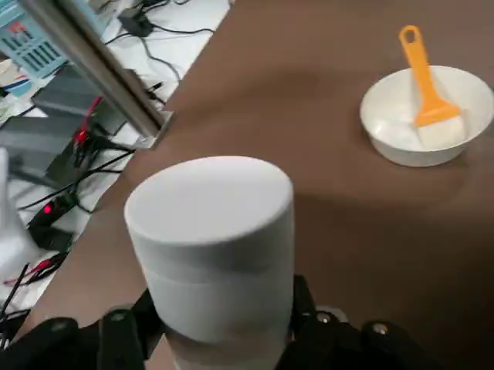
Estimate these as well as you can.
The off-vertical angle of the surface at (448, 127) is 66 degrees.
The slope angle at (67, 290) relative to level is 0 degrees.
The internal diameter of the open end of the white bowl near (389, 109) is 10.6 centimetres.
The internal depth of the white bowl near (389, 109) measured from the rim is 4.2 centimetres.
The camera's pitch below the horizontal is 52 degrees.
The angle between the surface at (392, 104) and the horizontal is 57 degrees.
